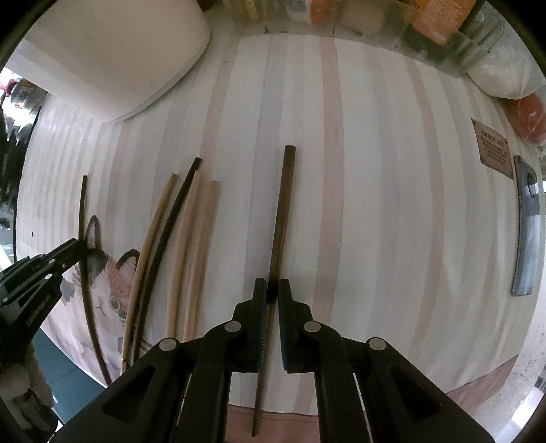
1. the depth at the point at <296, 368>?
About 6.3 cm from the camera.
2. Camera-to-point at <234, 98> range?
It's 13.0 cm away.
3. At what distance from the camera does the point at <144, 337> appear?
13.4 cm or so.
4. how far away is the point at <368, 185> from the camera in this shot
Looks like 11.9 cm.
